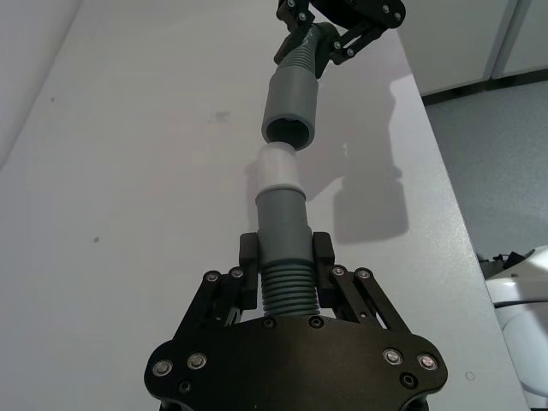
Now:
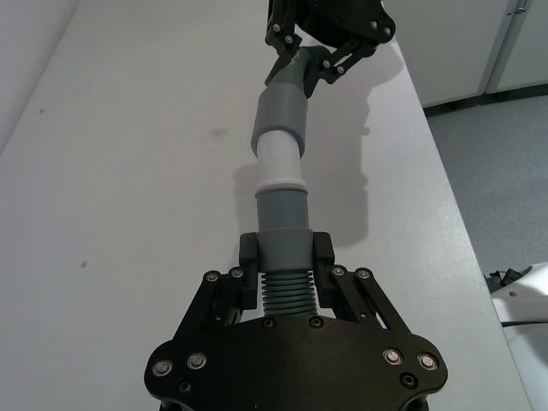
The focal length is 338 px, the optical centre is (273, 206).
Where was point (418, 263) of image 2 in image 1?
[414, 235]
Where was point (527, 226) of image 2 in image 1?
[531, 211]
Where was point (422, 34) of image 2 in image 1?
[426, 20]
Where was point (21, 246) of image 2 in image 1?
[41, 228]
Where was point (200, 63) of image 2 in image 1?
[205, 52]
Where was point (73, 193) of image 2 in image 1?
[87, 178]
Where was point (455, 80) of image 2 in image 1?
[460, 65]
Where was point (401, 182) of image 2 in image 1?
[399, 161]
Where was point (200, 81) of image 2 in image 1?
[206, 70]
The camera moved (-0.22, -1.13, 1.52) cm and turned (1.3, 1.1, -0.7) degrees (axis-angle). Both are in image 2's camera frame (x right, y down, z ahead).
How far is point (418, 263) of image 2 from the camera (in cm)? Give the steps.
Same point in image 1: (414, 235)
Lens distortion: small
Without the rotation = (414, 235) rotated by (-1.3, -1.1, 0.7) degrees = (406, 244)
Shift in y = 244 - 263 = -19 px
Pixels from centre = 244 - 206 = 38 px
Depth = (focal length * move down - pixels from centre * move ahead) / shift = (338 * (-1.13) - 38 * 1.52) / (-19) = (-381.94 - 57.76) / (-19) = -439.7 / (-19) = 23.1 cm
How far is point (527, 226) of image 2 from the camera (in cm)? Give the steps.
Same point in image 1: (531, 211)
Lens distortion: small
Without the rotation = (531, 211) rotated by (-1.3, -1.1, 0.7) degrees = (521, 222)
Shift in x = 521 - 527 = -6 px, too small to triangulate
Depth ≈ 87.1 cm
